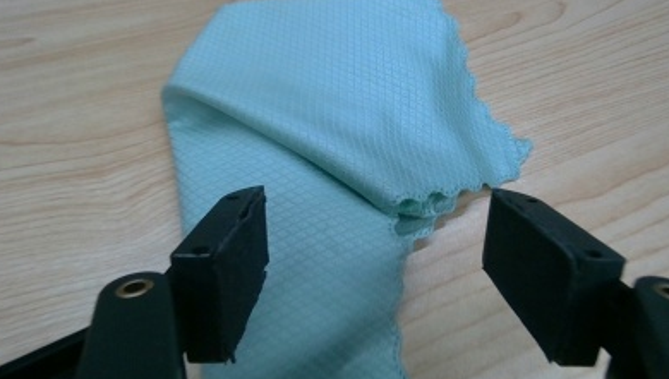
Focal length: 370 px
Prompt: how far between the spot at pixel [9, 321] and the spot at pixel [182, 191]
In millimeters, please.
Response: Estimated: 65 millimeters.

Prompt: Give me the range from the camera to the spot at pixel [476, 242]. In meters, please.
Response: Maybe 0.140 meters.

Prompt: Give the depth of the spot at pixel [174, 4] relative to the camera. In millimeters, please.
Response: The spot at pixel [174, 4] sits about 201 millimeters away.

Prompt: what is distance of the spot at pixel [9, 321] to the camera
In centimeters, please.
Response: 11.7 centimeters, roughly.

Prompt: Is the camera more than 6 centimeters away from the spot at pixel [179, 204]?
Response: Yep

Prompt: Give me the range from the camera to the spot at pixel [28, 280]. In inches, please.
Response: The camera is 4.9 inches from the spot at pixel [28, 280].

